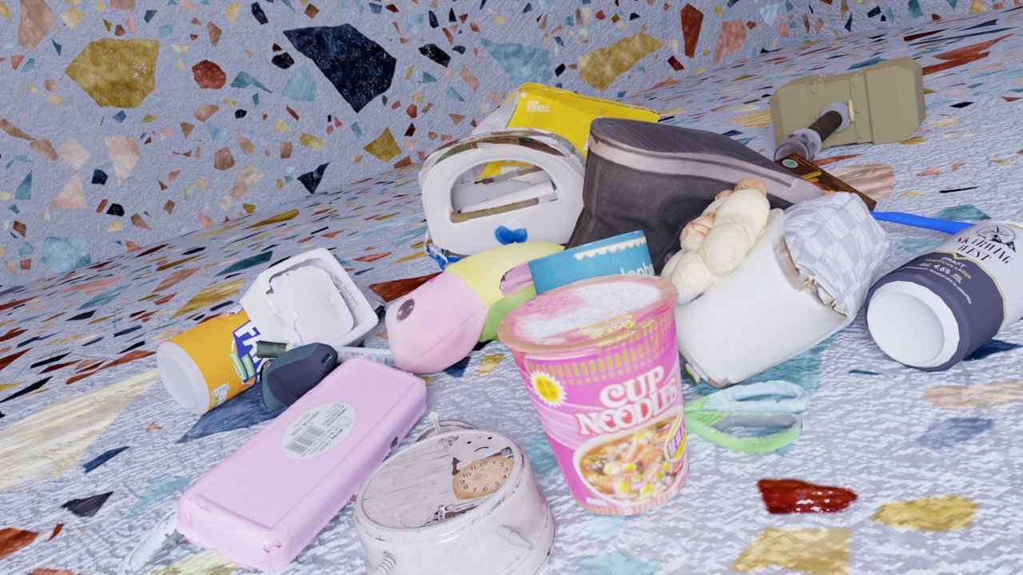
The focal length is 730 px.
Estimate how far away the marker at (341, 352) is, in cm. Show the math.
Opposite edges: (255, 348), (392, 358)
Real size across the view ≈ 12.7 cm
Size in pixels = √((392 - 255)² + (358 - 348)²) = 137 px
Depth = focal length × real size / size in pixels = 730 × 12.7 / 137 = 67.7 cm
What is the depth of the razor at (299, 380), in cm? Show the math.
Opposite edges: (264, 404), (335, 349)
Real size across the view ≈ 7.6 cm
Size in pixels = √((335 - 264)² + (404 - 349)²) = 90 px
Depth = focal length × real size / size in pixels = 730 × 7.6 / 90 = 61.6 cm
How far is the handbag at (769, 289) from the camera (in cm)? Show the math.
Opposite edges: (867, 207), (695, 381)
Real size across the view ≈ 17.0 cm
Size in pixels = √((867 - 695)² + (381 - 207)²) = 245 px
Depth = focal length × real size / size in pixels = 730 × 17.0 / 245 = 50.7 cm
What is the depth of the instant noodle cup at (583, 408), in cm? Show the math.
Opposite edges: (598, 277), (600, 514)
Real size across the view ≈ 13.1 cm
Size in pixels = √((600 - 598)² + (514 - 277)²) = 237 px
Depth = focal length × real size / size in pixels = 730 × 13.1 / 237 = 40.4 cm
